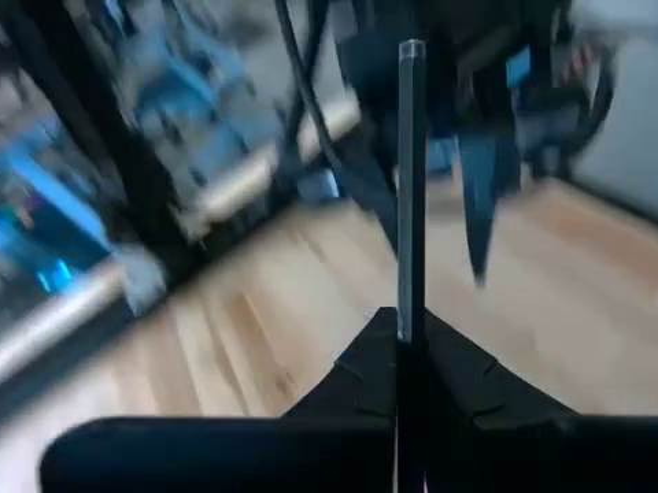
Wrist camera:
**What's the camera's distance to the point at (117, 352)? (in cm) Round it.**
About 56 centimeters

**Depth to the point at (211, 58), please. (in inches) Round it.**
About 100 inches

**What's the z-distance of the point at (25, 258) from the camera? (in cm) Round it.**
About 223 centimeters

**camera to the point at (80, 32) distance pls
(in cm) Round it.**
About 40 centimeters

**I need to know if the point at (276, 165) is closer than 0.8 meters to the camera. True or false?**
True

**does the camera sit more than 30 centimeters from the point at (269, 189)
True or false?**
True

